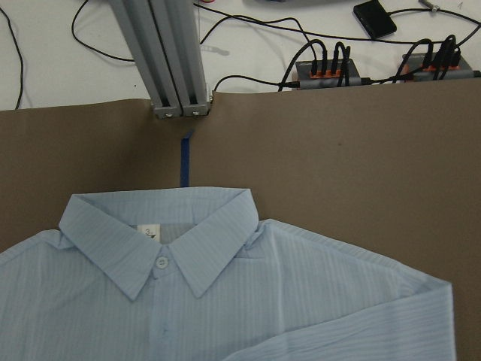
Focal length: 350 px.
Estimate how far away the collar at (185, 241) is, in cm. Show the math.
Actual size ≈ 18.4 cm
Opposite edges: (77, 247), (247, 239)
Size in the image = √((247 - 77)² + (247 - 239)²) = 170 px
Depth = focal length · actual size / size in the image = 350 · 18.4 / 170 = 37.9 cm
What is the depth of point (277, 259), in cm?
36.8
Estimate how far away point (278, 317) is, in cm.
34.9
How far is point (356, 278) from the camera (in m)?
0.360
